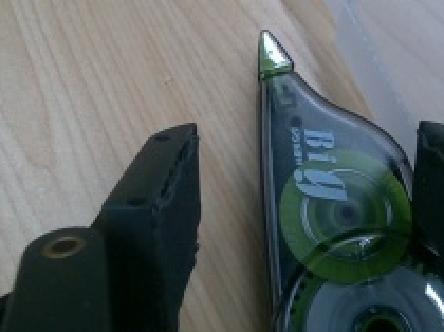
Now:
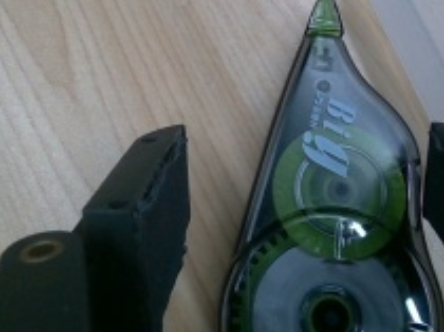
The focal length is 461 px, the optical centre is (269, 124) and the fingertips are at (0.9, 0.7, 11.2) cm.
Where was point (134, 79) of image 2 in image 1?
[116, 158]
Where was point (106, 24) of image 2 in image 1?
[89, 103]
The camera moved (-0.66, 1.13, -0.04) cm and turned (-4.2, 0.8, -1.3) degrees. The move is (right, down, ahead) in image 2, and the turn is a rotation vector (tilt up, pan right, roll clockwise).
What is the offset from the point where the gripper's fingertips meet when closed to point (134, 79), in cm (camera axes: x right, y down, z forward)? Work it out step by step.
In image 1: (116, 158)
Lens distortion: small
With the camera's turn undone = (116, 158) rotated by (4.2, -0.8, 1.3) degrees = (109, 121)
Parallax in y = 121 - 79 = 42 px
Pixels from centre = 121 - 124 = -3 px
Depth = (focal length * move down - pixels from centre * move ahead) / parallax = (461 * 1.13 - (-3) * (-0.04)) / 42 = (520.93 - 0.12) / 42 = 520.81 / 42 = 12.4 cm
Right of the camera = (x - centre x) * depth / focal length = (134 - 269) * 12.4 / 461 = -3.6 cm
Down from the camera = (y - centre y) * depth / focal length = (79 - 124) * 12.4 / 461 = -1.2 cm
From the fingertips = (right, down, depth) - fingertips = (-3.6, -1.2, 12.4) - (0.9, 0.7, 11.2) = (-4.5, -1.9, 1.2) cm
Between the fingers? no
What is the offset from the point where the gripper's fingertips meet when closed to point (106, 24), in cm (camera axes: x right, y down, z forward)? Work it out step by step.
In image 1: (89, 103)
Lens distortion: small
With the camera's turn undone = (89, 103) rotated by (4.2, -0.8, 1.3) degrees = (81, 65)
Parallax in y = 65 - 24 = 41 px
Pixels from centre = 65 - 124 = -59 px
Depth = (focal length * move down - pixels from centre * move ahead) / parallax = (461 * 1.13 - (-59) * (-0.04)) / 41 = (520.93 - 2.36) / 41 = 518.57 / 41 = 12.6 cm
Right of the camera = (x - centre x) * depth / focal length = (106 - 269) * 12.6 / 461 = -4.5 cm
Down from the camera = (y - centre y) * depth / focal length = (24 - 124) * 12.6 / 461 = -2.7 cm
From the fingertips = (right, down, depth) - fingertips = (-4.5, -2.7, 12.6) - (0.9, 0.7, 11.2) = (-5.4, -3.4, 1.4) cm
Between the fingers? no
